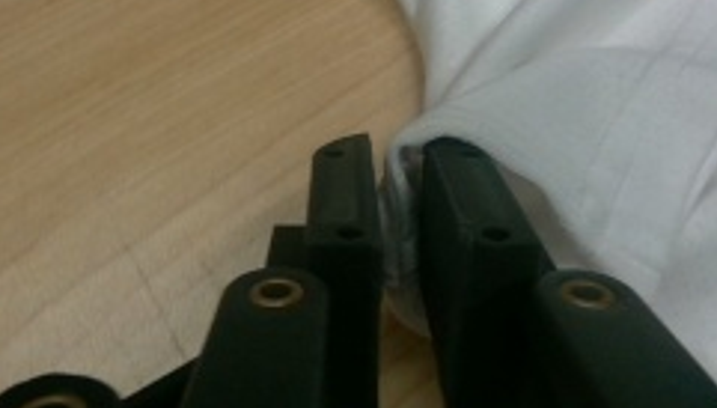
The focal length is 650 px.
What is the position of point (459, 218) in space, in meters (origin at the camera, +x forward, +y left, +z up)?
(0.081, -0.012, -0.002)

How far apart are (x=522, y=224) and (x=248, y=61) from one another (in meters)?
0.088

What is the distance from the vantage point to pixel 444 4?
5.25 inches

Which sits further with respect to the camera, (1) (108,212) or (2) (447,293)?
(1) (108,212)

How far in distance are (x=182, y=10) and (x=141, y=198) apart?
50 mm

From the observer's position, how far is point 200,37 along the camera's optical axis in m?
0.149

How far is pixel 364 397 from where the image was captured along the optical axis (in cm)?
8.3

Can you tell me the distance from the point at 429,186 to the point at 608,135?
36mm

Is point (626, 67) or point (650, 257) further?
point (626, 67)

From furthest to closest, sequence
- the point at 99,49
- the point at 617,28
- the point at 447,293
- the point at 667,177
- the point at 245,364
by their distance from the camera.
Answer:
the point at 99,49
the point at 617,28
the point at 667,177
the point at 447,293
the point at 245,364

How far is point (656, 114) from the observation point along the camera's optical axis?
0.112 meters

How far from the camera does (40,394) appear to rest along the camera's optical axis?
6.0cm

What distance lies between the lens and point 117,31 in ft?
0.499

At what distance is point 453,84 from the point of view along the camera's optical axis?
12.1 centimetres

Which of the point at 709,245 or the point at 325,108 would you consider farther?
the point at 325,108

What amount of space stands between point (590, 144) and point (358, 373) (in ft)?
0.183

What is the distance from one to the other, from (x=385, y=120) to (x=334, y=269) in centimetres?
6.3

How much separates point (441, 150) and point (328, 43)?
0.059 metres

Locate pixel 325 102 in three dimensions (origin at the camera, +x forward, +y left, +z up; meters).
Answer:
(0.140, 0.007, 0.022)

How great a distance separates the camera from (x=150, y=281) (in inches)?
4.98

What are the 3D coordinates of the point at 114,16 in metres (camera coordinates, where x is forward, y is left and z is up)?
(0.154, 0.060, 0.046)

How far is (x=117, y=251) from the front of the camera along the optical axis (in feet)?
0.425

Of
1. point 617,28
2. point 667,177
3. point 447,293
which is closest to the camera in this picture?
point 447,293
